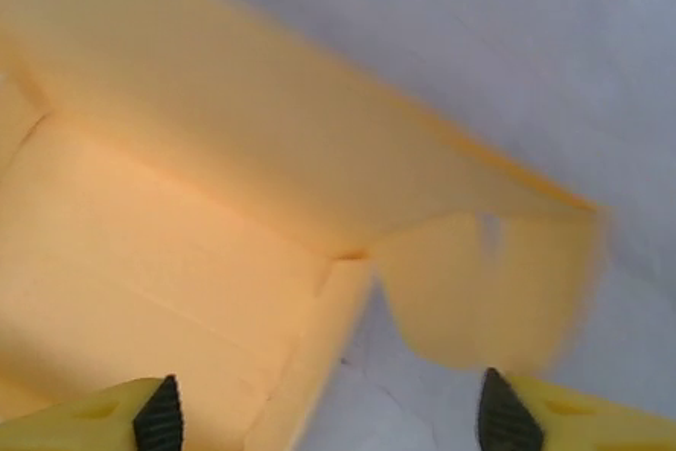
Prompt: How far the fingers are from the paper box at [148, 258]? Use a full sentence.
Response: Measured at the fingertips, my distance to the paper box at [148, 258] is 16.8cm.

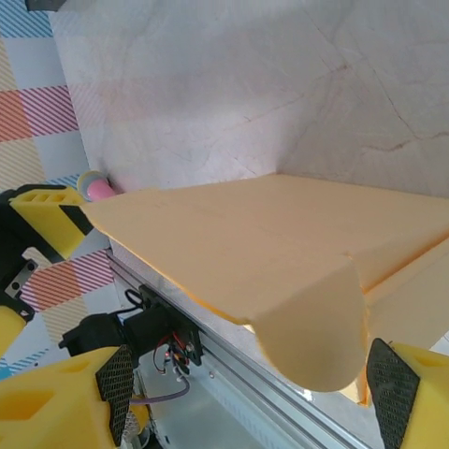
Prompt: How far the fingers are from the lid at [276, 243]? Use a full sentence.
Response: Measured at the fingertips, my distance to the lid at [276, 243] is 5.0cm.

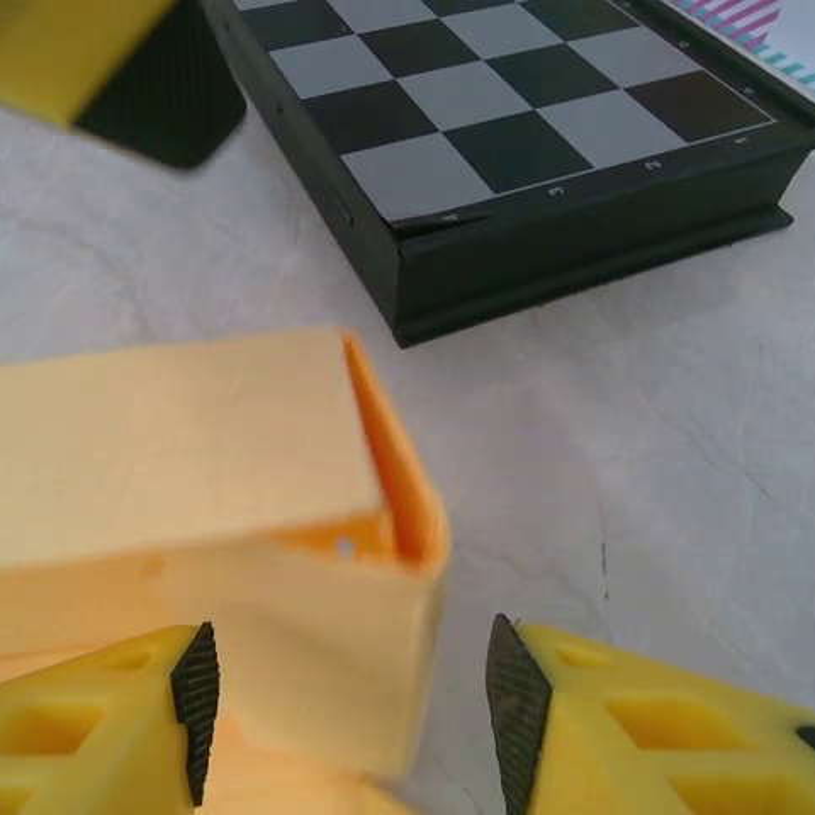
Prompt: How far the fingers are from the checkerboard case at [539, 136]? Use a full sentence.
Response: Measured at the fingertips, my distance to the checkerboard case at [539, 136] is 21.2cm.

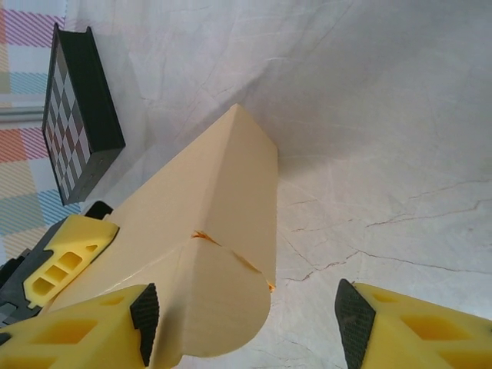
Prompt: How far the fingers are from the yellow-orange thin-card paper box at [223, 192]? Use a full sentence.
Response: Measured at the fingertips, my distance to the yellow-orange thin-card paper box at [223, 192] is 4.6cm.

